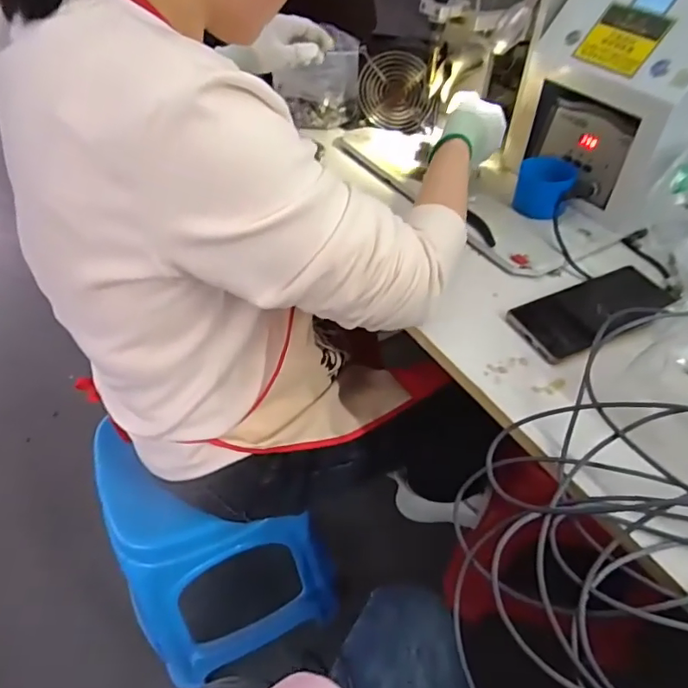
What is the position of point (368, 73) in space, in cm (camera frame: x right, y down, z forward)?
(3.5, -38.8, 76.0)

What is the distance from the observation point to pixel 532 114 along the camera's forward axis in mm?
655

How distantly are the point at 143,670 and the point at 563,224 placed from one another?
1.404m

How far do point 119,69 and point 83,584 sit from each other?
141.7 cm

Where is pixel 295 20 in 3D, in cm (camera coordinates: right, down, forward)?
(-6.2, -41.4, 67.6)

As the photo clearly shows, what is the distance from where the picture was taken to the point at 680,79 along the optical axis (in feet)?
1.699

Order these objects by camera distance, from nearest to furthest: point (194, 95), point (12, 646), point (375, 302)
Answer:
point (194, 95)
point (375, 302)
point (12, 646)

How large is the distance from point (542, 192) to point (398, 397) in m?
0.301

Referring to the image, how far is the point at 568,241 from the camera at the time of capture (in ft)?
1.985

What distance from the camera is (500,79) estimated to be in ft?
2.606

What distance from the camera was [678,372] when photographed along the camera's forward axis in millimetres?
463

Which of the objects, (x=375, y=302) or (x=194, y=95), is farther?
(x=375, y=302)

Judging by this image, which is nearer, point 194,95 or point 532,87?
point 194,95

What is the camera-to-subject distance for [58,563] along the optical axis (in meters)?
1.370

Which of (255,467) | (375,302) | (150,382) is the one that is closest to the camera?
(375,302)

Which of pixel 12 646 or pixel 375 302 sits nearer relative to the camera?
pixel 375 302

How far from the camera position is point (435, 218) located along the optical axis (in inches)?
18.71

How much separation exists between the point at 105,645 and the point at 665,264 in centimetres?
148.3

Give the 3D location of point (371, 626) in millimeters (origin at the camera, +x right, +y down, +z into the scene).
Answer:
(27, 279, 523)

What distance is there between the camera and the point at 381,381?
2.316 feet

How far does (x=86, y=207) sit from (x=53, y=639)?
1.381 metres

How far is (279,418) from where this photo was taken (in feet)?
1.996

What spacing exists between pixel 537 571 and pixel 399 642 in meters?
0.206
